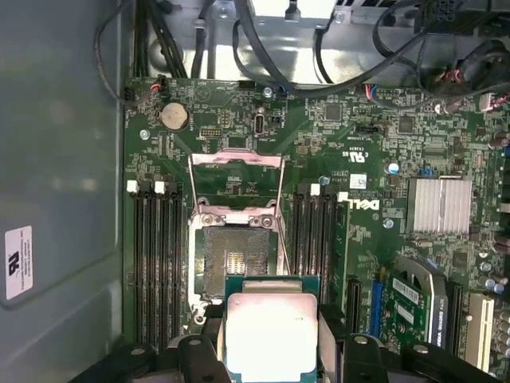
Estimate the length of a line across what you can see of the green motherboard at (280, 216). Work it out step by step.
True size ≈ 30.6 cm
Endpoints: (124, 212), (499, 222)
Size in the image = √((499 − 124)² + (222 − 212)²) = 375 px
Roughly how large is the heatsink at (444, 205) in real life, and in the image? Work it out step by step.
True size ≈ 4.8 cm
Endpoints: (408, 204), (470, 207)
Size in the image = √((470 − 408)² + (207 − 204)²) = 62 px
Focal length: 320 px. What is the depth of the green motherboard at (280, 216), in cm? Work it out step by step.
Depth = focal length × true size / size in the image = 320 × 30.6 / 375 = 26.1 cm
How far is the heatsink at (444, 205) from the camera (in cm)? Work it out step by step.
Depth = focal length × true size / size in the image = 320 × 4.8 / 62 = 24.8 cm
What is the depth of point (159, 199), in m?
0.25
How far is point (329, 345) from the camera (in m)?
0.12
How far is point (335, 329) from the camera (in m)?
0.12
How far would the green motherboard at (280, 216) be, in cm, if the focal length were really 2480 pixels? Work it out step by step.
Depth = focal length × true size / size in the image = 2480 × 30.6 / 375 = 202.4 cm
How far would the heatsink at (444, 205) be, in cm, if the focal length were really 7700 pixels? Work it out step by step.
Depth = focal length × true size / size in the image = 7700 × 4.8 / 62 = 596.1 cm
